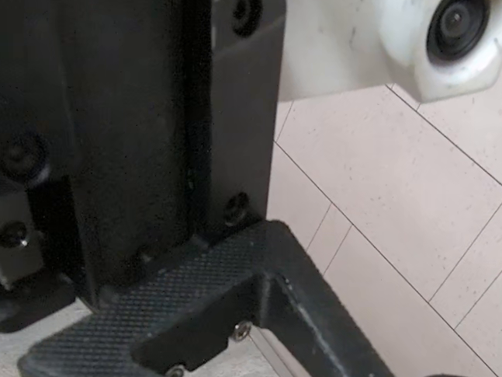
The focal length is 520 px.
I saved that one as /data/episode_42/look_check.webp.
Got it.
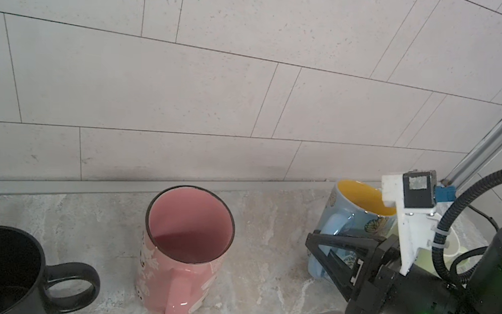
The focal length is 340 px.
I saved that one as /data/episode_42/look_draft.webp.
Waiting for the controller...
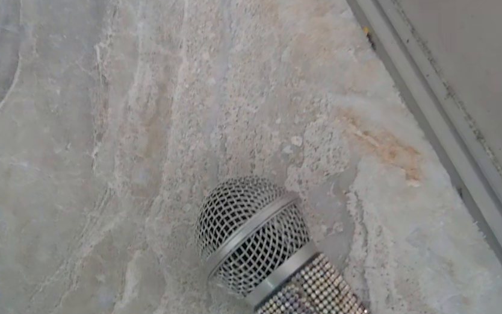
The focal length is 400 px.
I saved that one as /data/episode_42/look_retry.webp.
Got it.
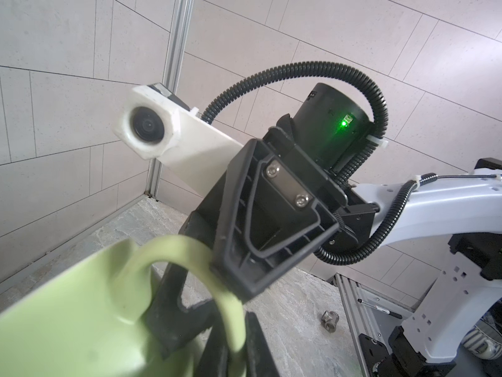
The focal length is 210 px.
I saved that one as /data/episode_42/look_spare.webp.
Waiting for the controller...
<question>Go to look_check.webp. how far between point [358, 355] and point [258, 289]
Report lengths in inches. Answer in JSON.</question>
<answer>{"estimate_in": 1.1}</answer>
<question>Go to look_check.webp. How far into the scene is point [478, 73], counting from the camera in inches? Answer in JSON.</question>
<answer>{"estimate_in": 4.6}</answer>
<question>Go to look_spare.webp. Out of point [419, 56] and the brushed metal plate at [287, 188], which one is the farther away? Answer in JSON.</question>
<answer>{"estimate": "point [419, 56]"}</answer>
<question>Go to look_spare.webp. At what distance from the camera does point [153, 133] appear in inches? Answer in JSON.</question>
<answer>{"estimate_in": 5.5}</answer>
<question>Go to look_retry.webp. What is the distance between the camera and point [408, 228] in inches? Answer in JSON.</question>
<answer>{"estimate_in": 8.5}</answer>
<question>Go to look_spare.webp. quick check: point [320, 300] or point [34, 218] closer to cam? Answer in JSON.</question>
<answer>{"estimate": "point [34, 218]"}</answer>
